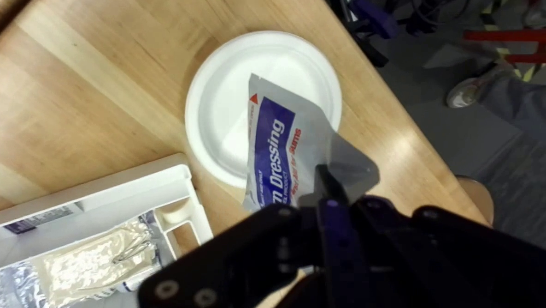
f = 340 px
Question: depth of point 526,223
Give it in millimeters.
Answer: Roughly 2320 millimeters from the viewpoint.

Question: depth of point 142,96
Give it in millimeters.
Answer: Roughly 310 millimeters from the viewpoint.

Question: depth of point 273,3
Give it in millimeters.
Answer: Roughly 313 millimeters from the viewpoint.

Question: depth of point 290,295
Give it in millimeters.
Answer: Roughly 87 millimeters from the viewpoint.

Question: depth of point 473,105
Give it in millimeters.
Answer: Roughly 1796 millimeters from the viewpoint.

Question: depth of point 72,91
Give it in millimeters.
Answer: Roughly 294 millimeters from the viewpoint.

